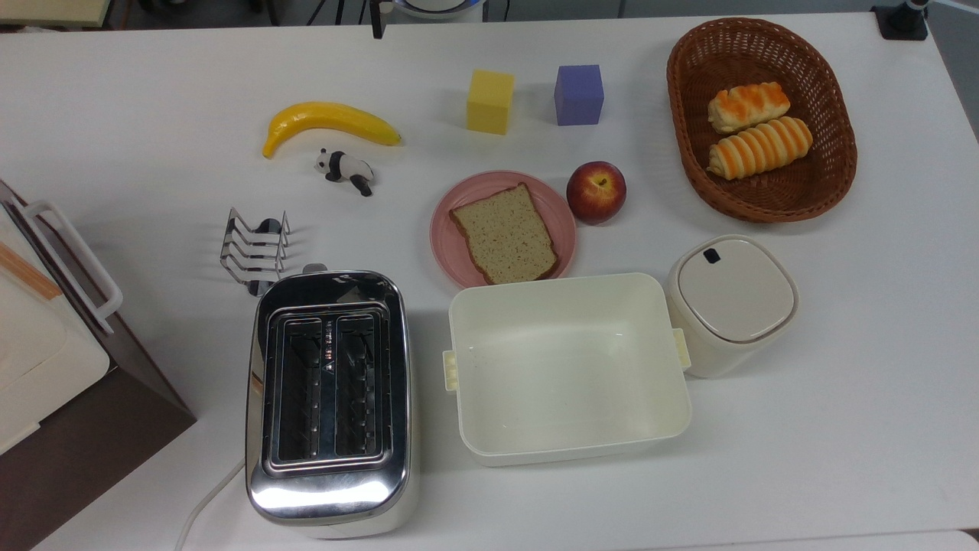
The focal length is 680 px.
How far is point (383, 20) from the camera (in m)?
0.593
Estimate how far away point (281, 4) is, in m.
0.608
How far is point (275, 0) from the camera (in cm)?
59.4
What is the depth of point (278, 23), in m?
0.608
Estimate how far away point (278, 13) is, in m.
0.603
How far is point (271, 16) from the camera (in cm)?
60.1
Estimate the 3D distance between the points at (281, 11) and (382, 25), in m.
0.095
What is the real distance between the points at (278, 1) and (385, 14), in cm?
9.9
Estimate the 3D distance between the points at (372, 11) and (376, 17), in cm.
0.6
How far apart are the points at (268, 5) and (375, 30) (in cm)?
9.4
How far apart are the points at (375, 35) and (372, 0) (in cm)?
3.6
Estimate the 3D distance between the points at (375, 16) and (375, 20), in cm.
0.4
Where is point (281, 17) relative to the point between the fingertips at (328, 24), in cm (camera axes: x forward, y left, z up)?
-0.1, 4.2, 0.6
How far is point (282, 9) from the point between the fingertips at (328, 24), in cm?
4.3
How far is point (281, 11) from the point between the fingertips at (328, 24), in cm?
4.3
